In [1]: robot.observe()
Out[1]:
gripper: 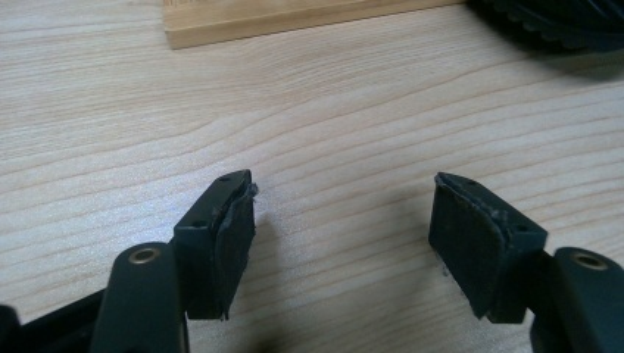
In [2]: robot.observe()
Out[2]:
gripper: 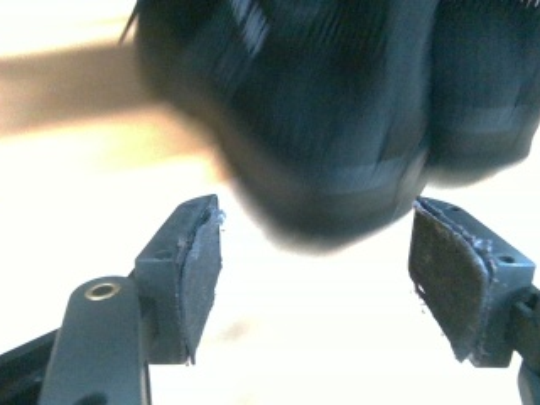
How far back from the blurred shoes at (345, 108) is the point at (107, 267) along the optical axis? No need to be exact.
approx. 1 inch
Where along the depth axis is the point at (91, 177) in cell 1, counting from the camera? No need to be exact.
approx. 5 inches
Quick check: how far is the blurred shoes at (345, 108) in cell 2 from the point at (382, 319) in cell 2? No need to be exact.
approx. 4 inches
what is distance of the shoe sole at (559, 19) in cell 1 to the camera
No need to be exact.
approx. 5 inches
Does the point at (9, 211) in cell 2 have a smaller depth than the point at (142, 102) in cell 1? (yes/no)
no
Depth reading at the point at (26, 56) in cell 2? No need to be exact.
approx. 10 inches
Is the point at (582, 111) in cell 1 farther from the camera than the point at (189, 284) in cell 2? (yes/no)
yes
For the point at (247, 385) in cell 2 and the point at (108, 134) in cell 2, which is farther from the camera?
the point at (108, 134) in cell 2
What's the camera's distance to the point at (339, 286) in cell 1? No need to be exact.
approx. 4 inches
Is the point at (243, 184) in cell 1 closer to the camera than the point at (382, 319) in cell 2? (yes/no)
yes
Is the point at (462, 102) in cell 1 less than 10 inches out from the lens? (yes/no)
yes
